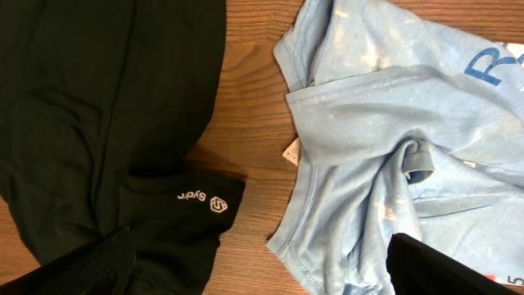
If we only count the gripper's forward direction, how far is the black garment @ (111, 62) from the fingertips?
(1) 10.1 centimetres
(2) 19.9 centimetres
2
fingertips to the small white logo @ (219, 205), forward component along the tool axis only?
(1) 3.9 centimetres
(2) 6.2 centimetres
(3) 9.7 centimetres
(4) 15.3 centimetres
4
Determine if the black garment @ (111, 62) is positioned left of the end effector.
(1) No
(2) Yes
2
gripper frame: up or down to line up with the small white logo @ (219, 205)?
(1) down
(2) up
1
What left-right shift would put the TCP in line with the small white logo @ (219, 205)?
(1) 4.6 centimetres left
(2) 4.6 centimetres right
1
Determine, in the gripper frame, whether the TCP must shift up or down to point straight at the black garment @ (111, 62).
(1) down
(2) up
2
